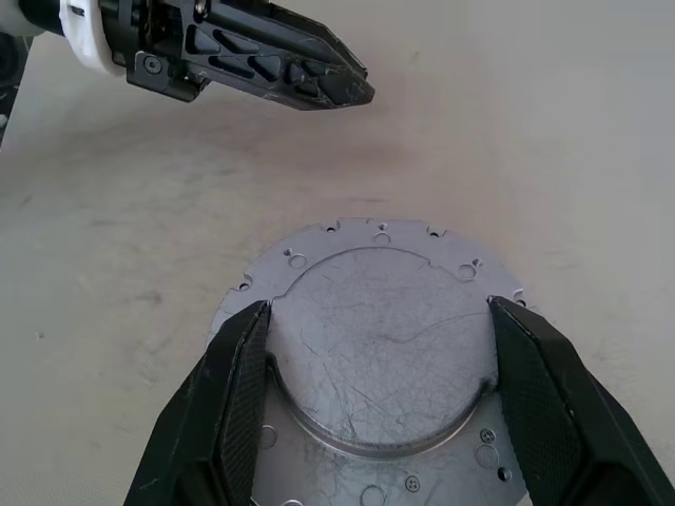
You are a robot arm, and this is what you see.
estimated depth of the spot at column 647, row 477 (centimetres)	5.9
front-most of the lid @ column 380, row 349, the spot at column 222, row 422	spot at column 222, row 422
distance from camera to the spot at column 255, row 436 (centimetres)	8.5
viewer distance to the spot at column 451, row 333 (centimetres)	9.9
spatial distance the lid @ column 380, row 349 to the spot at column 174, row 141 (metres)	0.172
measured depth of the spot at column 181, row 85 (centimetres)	15.6
